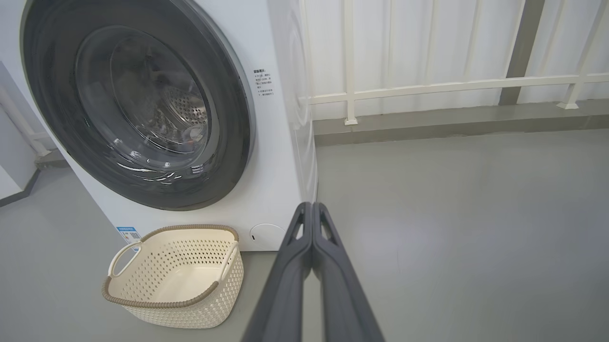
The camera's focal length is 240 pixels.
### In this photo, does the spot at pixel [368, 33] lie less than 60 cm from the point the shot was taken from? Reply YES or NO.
NO

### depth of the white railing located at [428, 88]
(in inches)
Roughly 45 in from the viewpoint.

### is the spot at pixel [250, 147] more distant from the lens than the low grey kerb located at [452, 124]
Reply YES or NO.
NO

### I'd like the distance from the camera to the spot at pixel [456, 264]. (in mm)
Around 551 mm.

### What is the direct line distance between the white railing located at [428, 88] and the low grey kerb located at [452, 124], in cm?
Close to 22 cm.

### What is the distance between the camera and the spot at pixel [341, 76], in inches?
The camera is 45 in from the spot at pixel [341, 76].

